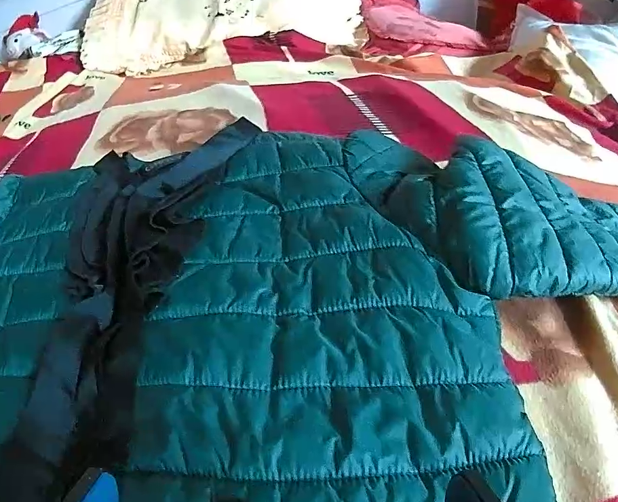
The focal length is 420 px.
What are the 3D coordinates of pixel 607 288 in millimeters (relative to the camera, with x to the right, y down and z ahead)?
(211, 11, 241)

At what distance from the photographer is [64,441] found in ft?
0.543

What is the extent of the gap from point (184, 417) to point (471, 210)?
0.686 feet

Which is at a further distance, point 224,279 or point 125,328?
point 224,279

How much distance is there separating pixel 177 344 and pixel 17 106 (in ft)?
3.137

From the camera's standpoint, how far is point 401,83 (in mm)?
620

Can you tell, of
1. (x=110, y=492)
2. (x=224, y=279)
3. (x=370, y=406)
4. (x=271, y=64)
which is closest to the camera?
(x=110, y=492)

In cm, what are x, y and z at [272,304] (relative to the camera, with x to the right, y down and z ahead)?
(-2.1, 3.0, 23.5)

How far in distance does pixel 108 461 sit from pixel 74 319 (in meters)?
0.092

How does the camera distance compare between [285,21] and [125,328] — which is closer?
[125,328]

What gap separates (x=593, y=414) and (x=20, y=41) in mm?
1499

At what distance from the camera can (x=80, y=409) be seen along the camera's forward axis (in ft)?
0.589

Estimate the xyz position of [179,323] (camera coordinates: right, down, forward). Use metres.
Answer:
(-0.072, 0.039, 0.222)

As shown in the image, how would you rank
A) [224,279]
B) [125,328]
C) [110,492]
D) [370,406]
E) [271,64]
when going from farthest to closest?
[271,64], [224,279], [125,328], [370,406], [110,492]

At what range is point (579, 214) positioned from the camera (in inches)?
12.30

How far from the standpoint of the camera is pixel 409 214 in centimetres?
27.7

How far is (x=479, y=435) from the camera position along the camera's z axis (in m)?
0.165

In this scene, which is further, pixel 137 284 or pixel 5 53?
pixel 5 53

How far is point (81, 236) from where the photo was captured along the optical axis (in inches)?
11.48

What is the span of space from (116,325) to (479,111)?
1.765ft

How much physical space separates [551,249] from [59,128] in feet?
2.317

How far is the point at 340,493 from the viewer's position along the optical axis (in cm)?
14.6

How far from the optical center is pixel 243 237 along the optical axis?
286mm
